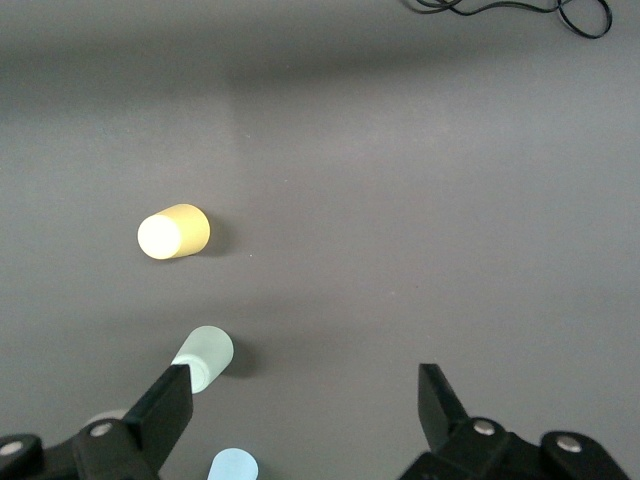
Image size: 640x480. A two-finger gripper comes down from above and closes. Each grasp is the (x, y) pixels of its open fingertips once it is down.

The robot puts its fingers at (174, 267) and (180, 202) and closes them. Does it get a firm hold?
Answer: Yes

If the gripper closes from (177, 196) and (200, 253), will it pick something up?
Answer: No

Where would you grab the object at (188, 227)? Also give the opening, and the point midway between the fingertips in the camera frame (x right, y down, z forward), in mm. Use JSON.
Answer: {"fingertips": [[161, 203], [181, 261]], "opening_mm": 81, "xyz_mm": [-201, -11, 515]}

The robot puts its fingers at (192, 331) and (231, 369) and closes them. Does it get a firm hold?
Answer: No

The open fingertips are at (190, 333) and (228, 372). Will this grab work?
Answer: No

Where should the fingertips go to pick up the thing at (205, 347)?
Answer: [[182, 340], [222, 379]]

